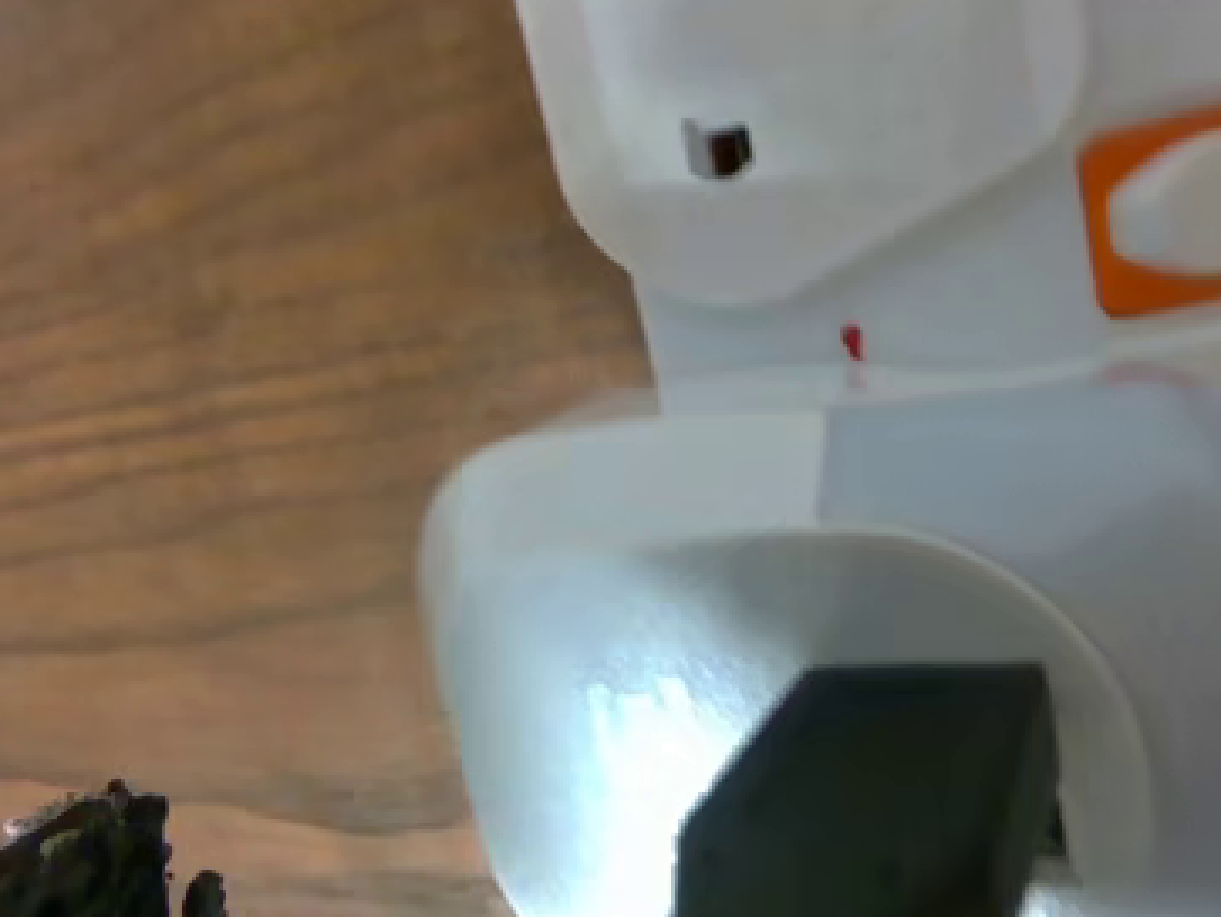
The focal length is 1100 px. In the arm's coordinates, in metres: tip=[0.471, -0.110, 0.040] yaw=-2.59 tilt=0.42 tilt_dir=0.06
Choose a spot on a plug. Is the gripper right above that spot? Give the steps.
Plug: at (801, 5)
Going straight down, the gripper lands at: (665, 851)
Gap right in the picture ≈ 0.005 m
Gap up in the picture ≈ 0.071 m
Picture right, in the arm's axes = (cos(yaw), sin(yaw)) = (cos(-2.59), sin(-2.59)) = (-0.852, -0.524)
Picture up, in the arm's axes = (-sin(yaw), cos(yaw)) = (0.524, -0.852)
Move = gap right · picture right + gap up · picture up = 0.005 · (-0.852, -0.524) + 0.071 · (0.524, -0.852) = (0.033, -0.063) m
Target = tip + move = (0.471, -0.110) + (0.033, -0.063) = (0.504, -0.173) m
Length of the move = √(0.033² + (-0.063)²) = 0.071 m
Lined up (within 0.02 m)? 0.071 ≥ 0.02, so no
